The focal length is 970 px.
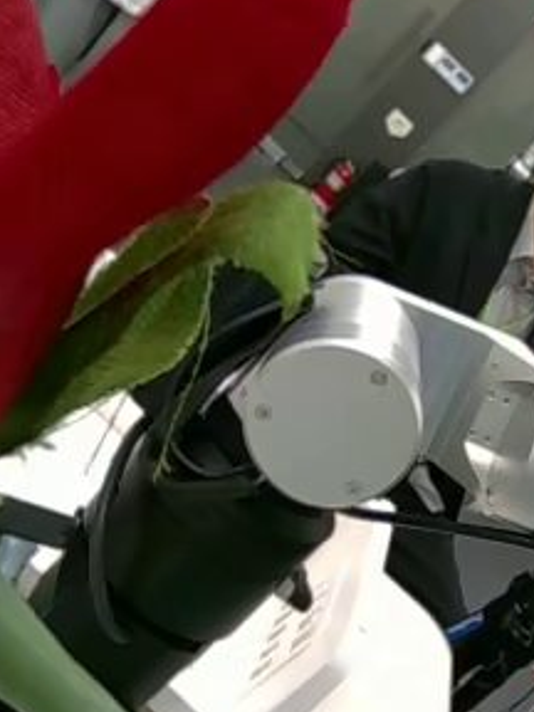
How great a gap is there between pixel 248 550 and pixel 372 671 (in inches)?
19.51

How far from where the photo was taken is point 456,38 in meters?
5.192

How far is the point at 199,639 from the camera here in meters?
0.401

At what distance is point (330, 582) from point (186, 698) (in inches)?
6.98

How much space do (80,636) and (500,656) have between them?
798 millimetres

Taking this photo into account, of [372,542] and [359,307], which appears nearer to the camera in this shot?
[359,307]

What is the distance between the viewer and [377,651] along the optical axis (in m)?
0.861

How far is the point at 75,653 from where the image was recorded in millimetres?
407

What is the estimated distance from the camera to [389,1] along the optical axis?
5.336 m

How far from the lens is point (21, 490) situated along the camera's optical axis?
67.2 centimetres

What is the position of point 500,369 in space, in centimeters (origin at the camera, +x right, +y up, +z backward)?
(9.5, -0.6, -38.6)

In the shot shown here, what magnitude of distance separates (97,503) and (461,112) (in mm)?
5167

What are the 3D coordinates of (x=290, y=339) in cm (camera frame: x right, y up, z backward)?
(0.9, 0.6, -34.8)

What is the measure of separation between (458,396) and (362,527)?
403 mm

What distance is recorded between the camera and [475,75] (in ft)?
17.068

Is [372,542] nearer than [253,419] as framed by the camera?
No

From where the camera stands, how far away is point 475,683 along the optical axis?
3.757 ft

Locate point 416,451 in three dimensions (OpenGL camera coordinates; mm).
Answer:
(53, -33, -336)

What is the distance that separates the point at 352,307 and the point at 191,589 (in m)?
0.129

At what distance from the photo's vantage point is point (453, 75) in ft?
17.145
